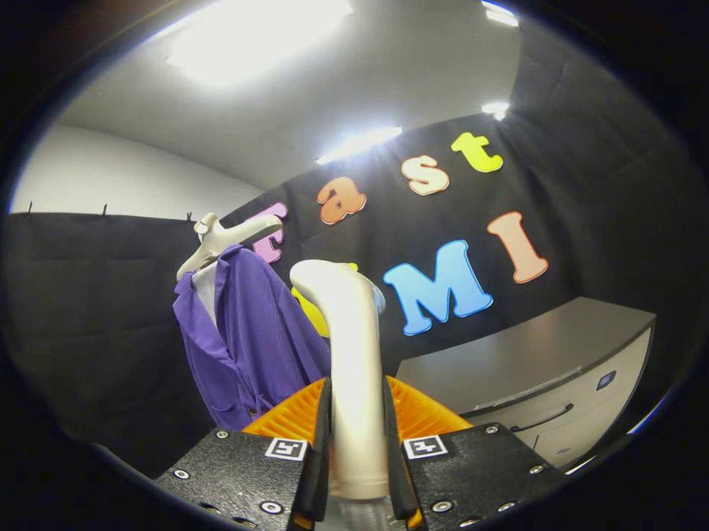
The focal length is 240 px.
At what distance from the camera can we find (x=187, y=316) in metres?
0.426

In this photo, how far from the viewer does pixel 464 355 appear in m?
0.465

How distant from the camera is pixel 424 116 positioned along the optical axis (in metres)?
2.261

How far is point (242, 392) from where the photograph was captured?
369 mm

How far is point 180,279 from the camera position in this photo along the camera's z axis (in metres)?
0.478

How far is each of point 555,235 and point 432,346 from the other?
0.693 metres

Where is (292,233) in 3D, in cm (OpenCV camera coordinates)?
(-28.3, -17.1, 107.9)

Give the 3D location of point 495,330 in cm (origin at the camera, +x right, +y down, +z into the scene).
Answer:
(50.6, 26.2, 72.9)

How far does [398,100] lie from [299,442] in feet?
9.351

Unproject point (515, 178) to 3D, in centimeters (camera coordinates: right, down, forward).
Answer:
(66.5, -42.1, 77.8)

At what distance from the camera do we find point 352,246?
3.232 feet

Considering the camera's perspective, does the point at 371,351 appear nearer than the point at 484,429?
No

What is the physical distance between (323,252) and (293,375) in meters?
0.709

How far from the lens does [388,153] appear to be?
1008 millimetres

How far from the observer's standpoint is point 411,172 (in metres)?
0.949

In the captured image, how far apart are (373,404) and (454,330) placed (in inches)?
31.05

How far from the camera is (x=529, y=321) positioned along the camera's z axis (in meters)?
0.483

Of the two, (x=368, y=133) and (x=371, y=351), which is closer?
(x=371, y=351)

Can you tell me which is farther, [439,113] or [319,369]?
[439,113]

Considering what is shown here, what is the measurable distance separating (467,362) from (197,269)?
2.138ft

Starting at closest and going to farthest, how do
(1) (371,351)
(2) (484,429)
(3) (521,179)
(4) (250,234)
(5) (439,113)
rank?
(2) (484,429) → (1) (371,351) → (4) (250,234) → (3) (521,179) → (5) (439,113)

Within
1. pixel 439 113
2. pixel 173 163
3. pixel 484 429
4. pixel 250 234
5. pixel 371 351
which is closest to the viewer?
pixel 484 429

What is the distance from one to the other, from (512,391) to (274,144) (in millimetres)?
2915
